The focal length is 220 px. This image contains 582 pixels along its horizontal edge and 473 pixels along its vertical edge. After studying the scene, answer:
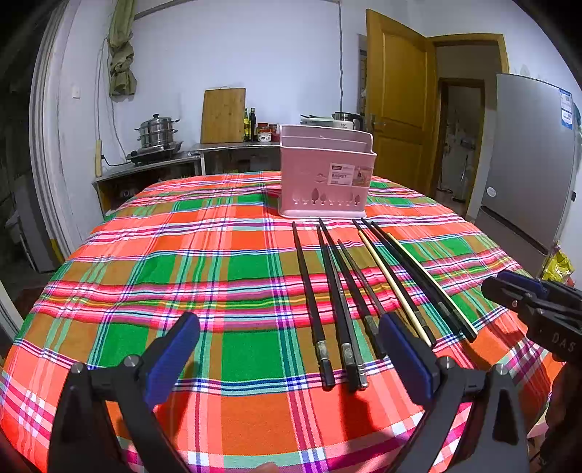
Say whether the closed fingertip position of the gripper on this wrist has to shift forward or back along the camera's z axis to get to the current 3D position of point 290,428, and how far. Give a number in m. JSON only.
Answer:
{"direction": "back", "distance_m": 0.030}

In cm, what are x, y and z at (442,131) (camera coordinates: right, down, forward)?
(230.6, -177.6, 240.2)

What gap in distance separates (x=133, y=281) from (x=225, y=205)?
8.31 inches

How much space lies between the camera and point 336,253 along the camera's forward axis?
0.257 metres

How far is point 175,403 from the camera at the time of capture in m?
0.105

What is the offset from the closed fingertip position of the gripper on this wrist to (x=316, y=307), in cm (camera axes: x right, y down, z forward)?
(2.4, 1.5, 5.5)

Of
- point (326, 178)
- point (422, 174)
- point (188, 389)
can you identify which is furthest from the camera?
point (422, 174)

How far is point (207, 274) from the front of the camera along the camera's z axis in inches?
8.64

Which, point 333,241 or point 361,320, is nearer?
point 361,320

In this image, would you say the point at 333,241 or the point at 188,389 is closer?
the point at 188,389

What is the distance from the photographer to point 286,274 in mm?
224

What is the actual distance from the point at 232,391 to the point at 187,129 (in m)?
1.769

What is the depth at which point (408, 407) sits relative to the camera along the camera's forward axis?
4.09 inches

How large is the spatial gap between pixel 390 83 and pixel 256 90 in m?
1.028

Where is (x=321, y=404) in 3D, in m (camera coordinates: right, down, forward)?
(0.021, 0.096, 0.114)

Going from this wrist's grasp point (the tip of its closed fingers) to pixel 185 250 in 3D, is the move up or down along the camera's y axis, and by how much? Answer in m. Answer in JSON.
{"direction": "up", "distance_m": 0.034}

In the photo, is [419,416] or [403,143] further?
[403,143]

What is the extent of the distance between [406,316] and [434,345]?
0.038m

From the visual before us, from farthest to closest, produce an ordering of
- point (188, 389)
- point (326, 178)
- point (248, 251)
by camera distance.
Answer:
point (326, 178)
point (248, 251)
point (188, 389)

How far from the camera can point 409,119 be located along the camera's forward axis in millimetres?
1415

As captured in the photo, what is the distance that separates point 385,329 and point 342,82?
2.035m

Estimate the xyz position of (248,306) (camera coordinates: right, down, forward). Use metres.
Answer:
(-0.033, 0.049, 0.186)

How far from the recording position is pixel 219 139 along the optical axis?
1450 mm

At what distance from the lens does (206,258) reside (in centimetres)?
24.2

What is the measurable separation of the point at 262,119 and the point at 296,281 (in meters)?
1.662

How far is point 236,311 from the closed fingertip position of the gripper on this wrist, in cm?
6.9

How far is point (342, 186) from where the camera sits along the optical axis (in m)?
0.324
